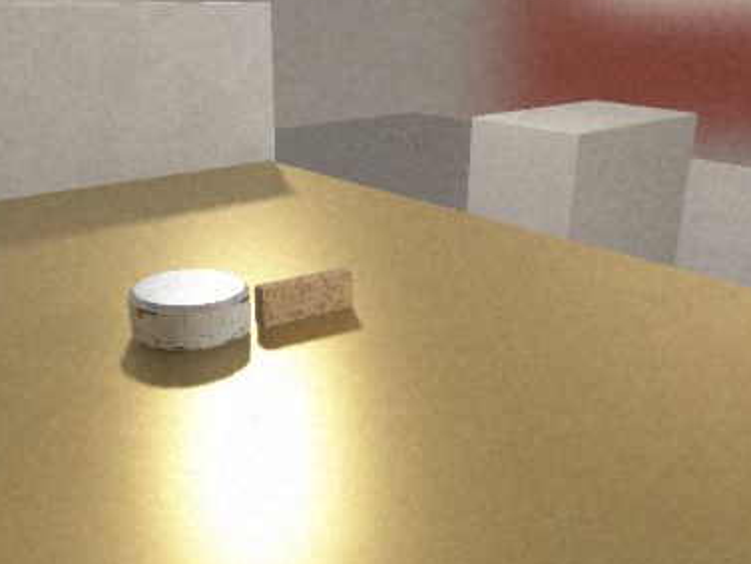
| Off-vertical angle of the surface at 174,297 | 88° |
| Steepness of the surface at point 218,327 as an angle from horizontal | 90° |
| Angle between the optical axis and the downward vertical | 71° |
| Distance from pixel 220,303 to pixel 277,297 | 0.06 meters |
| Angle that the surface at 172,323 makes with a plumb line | 1° |
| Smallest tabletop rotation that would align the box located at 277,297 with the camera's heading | 54° |
